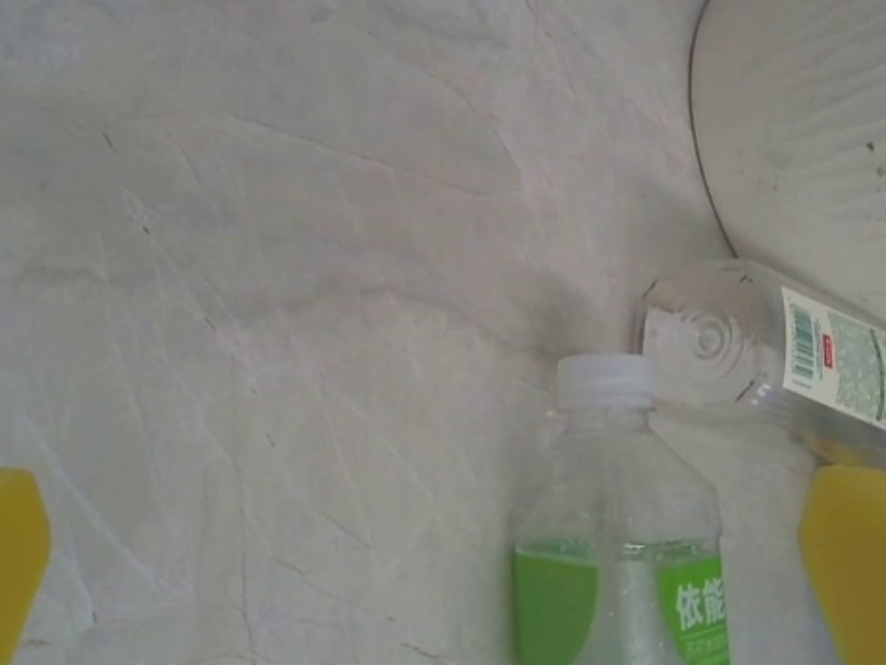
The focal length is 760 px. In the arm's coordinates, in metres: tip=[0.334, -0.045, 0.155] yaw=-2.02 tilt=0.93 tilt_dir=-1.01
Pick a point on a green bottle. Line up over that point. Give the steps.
Green bottle: at (621, 567)
Spot straight below the gripper: (120, 479)
Error right in the image ≈ 0.132 m
Error up in the image ≈ -0.026 m
Image right, in the arm's axes = (cos(yaw), sin(yaw)) = (cos(-2.02), sin(-2.02)) = (-0.434, -0.901)
Image up, in the arm's axes = (-sin(yaw), cos(yaw)) = (0.901, -0.434)
Move = error right × image right + error up × image up = 0.132 × (-0.434, -0.901) + (-0.026) × (0.901, -0.434) = (-0.081, -0.108) m
Goal = tip + move = (0.334, -0.045) + (-0.081, -0.108) = (0.253, -0.153) m
Distance to move = √((-0.081)² + (-0.108)²) = 0.135 m
Lined up already (within 0.02 m)? 0.135 ≥ 0.02, so no
